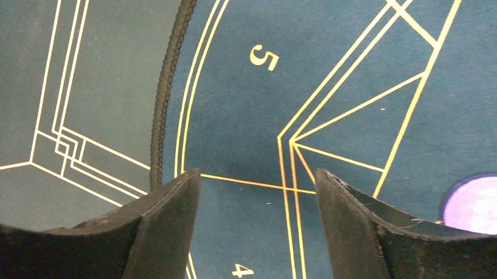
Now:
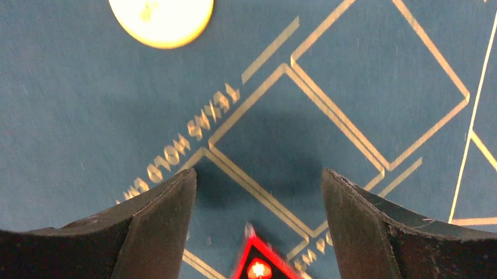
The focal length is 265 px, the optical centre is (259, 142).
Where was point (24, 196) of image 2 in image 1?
[458, 140]
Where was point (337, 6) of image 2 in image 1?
out of view
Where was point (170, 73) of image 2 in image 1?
out of view
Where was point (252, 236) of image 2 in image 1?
out of view
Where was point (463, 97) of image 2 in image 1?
out of view
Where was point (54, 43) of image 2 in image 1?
out of view
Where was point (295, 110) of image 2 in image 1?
out of view
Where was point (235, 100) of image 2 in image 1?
out of view
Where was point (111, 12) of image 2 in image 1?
out of view
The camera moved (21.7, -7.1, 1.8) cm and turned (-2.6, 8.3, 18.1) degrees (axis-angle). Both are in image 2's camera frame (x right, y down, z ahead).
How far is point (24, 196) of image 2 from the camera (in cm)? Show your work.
Same point in image 1: (458, 140)
Lens distortion: small
Without the rotation = (458, 140) rotated by (2.6, -8.3, -18.1) degrees = (394, 78)
Shift in x = 394 - 24 = 370 px
Pixels from centre = 394 - 259 = 135 px
Depth = (focal length * move right - pixels from centre * move ahead) / shift = (265 * 21.7 - 135 * 1.8) / 370 = (5750.5 - 243) / 370 = 5507.5 / 370 = 14.9 cm
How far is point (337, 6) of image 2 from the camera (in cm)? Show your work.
Same point in image 1: out of view, so can't triangulate
Depth ≈ 13.1 cm
